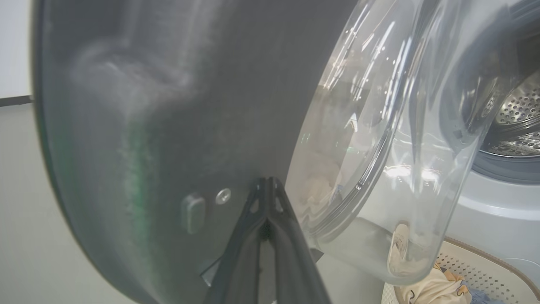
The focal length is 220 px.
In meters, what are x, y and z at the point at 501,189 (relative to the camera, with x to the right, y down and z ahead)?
(0.483, 0.077, 0.424)

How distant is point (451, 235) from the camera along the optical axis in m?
0.51

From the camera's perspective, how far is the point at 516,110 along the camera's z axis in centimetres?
36.9

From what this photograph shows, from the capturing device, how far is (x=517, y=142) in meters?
0.39

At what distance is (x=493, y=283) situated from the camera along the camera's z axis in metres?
0.46

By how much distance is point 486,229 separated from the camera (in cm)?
46.2

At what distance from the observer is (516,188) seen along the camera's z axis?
40.9 cm

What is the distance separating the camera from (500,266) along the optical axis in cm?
44.0

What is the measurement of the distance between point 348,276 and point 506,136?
46.0 centimetres

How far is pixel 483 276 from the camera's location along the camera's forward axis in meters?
0.47

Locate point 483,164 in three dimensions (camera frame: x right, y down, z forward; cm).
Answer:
(43.5, 2.4, 42.0)

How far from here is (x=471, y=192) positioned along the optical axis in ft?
1.50

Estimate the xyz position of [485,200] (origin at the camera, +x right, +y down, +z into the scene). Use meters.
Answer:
(0.473, 0.106, 0.449)
